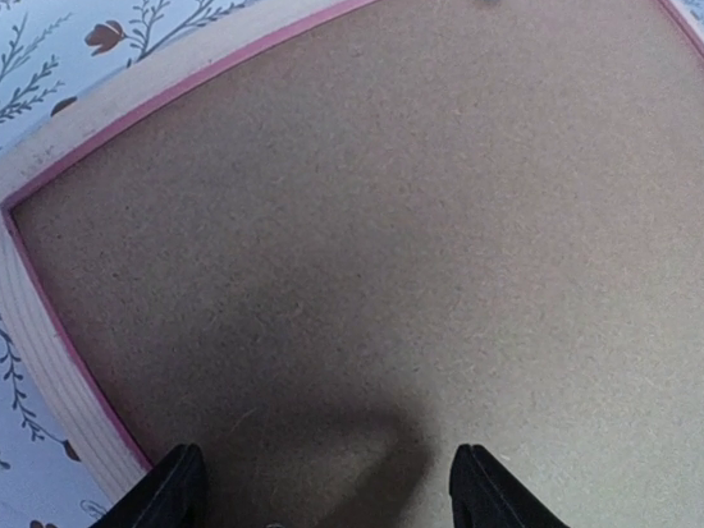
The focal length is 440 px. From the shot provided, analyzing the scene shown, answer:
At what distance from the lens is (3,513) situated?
0.09 metres

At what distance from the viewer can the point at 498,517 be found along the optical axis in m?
0.07

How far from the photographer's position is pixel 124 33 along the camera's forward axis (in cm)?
12.8

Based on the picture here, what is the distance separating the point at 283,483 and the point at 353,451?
20 millimetres

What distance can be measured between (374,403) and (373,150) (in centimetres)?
6.9

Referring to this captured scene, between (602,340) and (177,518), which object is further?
(602,340)

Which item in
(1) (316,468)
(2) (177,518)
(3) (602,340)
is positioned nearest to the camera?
(2) (177,518)

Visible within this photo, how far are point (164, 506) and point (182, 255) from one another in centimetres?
6.2

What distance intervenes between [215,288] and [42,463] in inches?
3.19

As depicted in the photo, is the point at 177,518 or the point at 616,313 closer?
the point at 177,518

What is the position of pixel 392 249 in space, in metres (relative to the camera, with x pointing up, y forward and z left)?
(0.004, 0.115, -0.011)

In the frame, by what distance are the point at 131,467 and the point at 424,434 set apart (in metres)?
0.07

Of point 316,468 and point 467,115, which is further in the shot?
point 467,115

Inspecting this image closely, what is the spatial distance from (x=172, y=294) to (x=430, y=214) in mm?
72

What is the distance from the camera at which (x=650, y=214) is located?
5.34 inches

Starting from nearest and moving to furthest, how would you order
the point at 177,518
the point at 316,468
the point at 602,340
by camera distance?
the point at 177,518 < the point at 316,468 < the point at 602,340

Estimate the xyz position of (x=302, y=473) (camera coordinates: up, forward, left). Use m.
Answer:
(-0.053, 0.101, 0.012)

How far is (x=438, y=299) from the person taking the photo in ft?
0.38

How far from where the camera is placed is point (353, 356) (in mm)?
109

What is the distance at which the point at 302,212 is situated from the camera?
11.3cm

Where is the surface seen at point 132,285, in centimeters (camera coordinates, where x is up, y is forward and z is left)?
(-0.6, 10.2, 5.6)

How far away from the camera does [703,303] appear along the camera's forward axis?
0.13 meters

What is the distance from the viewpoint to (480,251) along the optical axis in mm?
120
